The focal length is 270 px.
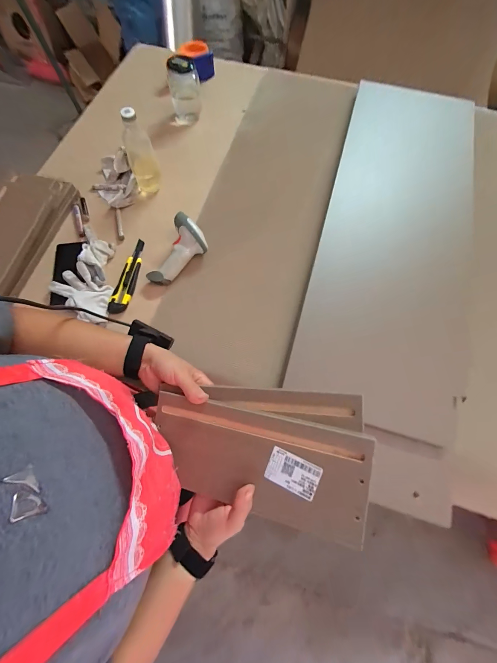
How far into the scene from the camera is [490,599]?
3.246 ft

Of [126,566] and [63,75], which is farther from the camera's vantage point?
[63,75]

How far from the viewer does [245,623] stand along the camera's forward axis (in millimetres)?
997

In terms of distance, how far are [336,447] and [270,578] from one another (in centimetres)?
118.6

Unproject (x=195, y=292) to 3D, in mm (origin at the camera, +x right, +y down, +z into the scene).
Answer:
(-127, -89, 634)

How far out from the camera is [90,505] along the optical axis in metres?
0.213

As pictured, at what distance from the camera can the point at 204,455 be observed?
345mm

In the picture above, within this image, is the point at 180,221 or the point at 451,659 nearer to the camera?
the point at 180,221

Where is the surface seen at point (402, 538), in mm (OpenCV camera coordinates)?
(649, 882, 1098)

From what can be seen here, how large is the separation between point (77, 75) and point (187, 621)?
3265mm

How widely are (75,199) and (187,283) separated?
35.8 centimetres

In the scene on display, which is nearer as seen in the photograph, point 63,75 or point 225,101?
point 225,101

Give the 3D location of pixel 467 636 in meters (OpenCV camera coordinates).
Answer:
(0.842, 1.181, 0.990)

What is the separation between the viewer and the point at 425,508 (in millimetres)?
446

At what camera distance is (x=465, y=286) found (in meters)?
0.826

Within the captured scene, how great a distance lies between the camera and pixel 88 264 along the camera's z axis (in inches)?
23.05

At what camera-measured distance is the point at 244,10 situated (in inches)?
71.36

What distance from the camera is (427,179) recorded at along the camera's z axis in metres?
0.841

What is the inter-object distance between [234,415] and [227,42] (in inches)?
94.73

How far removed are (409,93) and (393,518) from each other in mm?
1512

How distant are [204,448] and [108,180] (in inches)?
28.19

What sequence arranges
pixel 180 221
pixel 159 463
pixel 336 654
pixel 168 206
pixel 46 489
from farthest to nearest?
1. pixel 336 654
2. pixel 168 206
3. pixel 180 221
4. pixel 159 463
5. pixel 46 489

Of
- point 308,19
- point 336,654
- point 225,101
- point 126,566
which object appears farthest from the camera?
point 308,19
